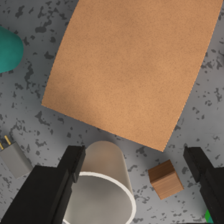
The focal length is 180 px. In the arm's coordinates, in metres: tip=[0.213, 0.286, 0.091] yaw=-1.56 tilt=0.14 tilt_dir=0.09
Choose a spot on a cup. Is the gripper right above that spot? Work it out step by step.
Cup: pixel (100, 191)
Going straight down, the gripper lands at: (133, 129)
Offset right in the image ≈ -0.036 m
Offset up in the image ≈ -0.077 m
Image right, in the arm's axes = (cos(yaw), sin(yaw)) = (cos(-1.56), sin(-1.56)) = (0.011, -1.000)
Image up, in the arm's axes = (-sin(yaw), cos(yaw)) = (1.000, 0.011)
Move = offset right × image right + offset up × image up = -0.036 × (0.011, -1.000) + (-0.077) × (1.000, 0.011) = (-0.077, 0.035) m
New position = tip + move = (0.213, 0.286) + (-0.077, 0.035) = (0.136, 0.321) m
Length of the move = √((-0.077)² + 0.035²) = 0.085 m
Lined up (within 0.02 m)? 0.085 ≥ 0.02, so no
